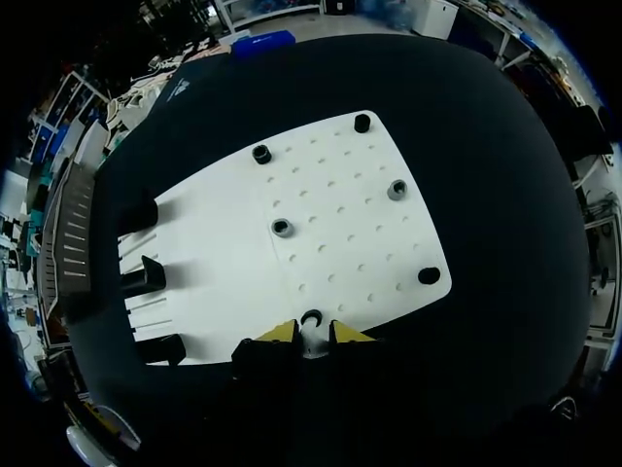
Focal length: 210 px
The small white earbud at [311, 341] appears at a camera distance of 12 centimeters.
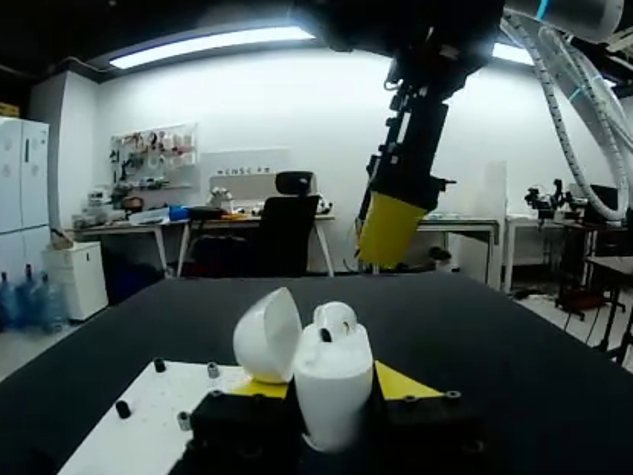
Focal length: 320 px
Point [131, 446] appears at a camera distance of 17 centimeters.
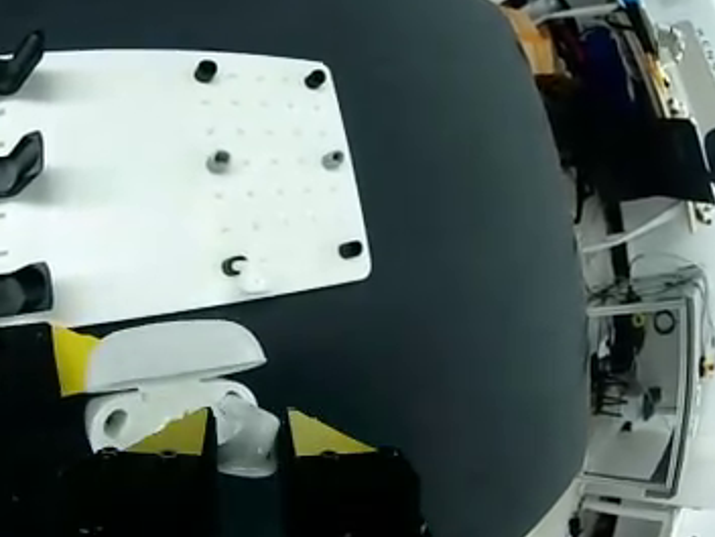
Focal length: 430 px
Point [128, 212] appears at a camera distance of 20 centimeters.
